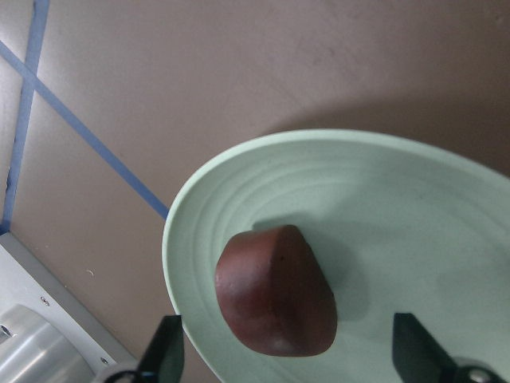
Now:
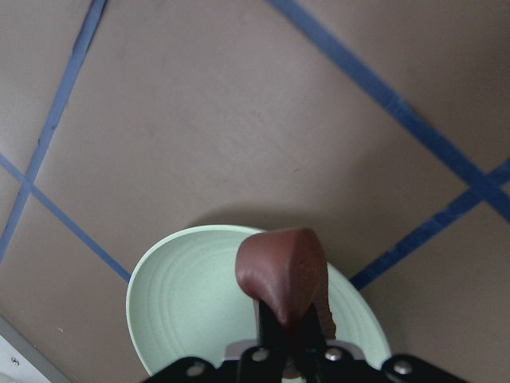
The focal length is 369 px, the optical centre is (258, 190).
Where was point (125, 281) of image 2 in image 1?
[163, 219]
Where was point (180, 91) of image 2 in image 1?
out of view
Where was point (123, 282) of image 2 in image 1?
[161, 219]
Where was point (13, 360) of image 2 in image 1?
[42, 299]
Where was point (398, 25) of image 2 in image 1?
out of view
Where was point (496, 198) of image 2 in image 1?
out of view
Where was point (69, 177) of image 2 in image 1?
[81, 62]
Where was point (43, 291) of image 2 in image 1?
[66, 225]
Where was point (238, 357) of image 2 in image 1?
on the gripper
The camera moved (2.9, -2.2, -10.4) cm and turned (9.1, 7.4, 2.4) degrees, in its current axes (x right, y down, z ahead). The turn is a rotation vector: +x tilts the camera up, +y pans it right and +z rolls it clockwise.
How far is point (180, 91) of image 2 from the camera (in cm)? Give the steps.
In image 1: out of view, so can't triangulate
Depth: about 23.2 cm
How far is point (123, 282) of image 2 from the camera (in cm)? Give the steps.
In image 1: (161, 219)
Lens distortion: small
Corrected for the turn = (161, 219) rotated by (-9.1, -7.4, -2.4) degrees = (107, 287)
Disparity in x = 107 - 123 = -16 px
Pixels from centre = 107 - 258 = -151 px
Depth = (focal length * move right - pixels from centre * move ahead) / disparity = (369 * 2.9 - (-151) * (-10.4)) / (-16) = (1070.1 - 1570.4) / (-16) = -500.3 / (-16) = 31.3 cm
